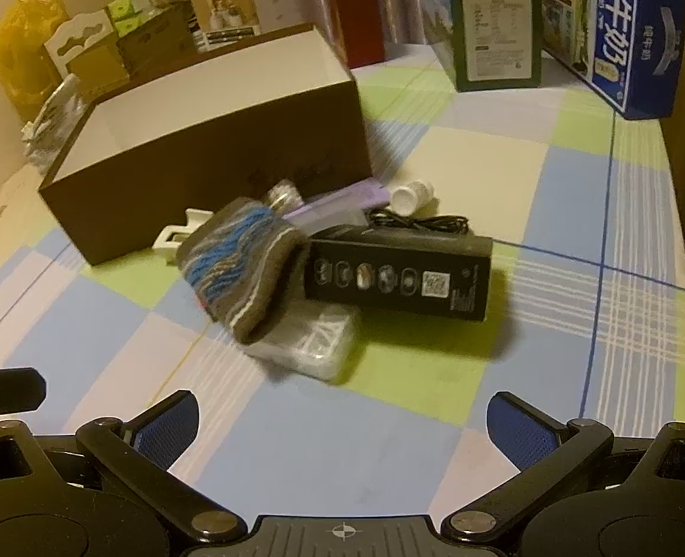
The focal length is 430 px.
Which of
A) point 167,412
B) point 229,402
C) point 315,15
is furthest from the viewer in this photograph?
point 315,15

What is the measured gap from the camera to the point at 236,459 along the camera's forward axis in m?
0.278

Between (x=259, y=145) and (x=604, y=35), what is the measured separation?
1.531 ft

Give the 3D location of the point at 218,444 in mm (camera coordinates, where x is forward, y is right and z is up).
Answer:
(288, -88, -117)

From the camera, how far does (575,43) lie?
1.715 ft

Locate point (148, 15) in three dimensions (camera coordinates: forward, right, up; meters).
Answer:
(1.284, -0.702, 0.960)

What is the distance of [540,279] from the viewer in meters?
0.335

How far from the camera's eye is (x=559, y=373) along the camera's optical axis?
27.8 cm

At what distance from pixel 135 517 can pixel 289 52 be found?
61.6 centimetres

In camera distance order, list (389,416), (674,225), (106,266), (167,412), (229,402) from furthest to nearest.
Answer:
(106,266), (674,225), (229,402), (389,416), (167,412)

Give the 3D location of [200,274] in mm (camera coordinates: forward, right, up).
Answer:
(341, -113, 3)

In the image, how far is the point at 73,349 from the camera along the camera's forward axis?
14.68 inches

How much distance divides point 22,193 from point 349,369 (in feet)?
5.296

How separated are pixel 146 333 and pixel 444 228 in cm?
28.1

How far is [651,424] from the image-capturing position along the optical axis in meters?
0.234

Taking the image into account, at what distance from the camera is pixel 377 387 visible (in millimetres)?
300

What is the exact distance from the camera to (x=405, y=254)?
27.8cm

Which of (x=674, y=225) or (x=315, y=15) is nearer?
(x=674, y=225)

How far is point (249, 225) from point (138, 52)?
3.941 ft

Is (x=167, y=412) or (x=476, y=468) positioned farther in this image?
(x=476, y=468)

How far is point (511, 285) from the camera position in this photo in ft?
1.108

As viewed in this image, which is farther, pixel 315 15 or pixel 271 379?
pixel 315 15

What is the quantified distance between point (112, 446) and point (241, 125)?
0.354 metres
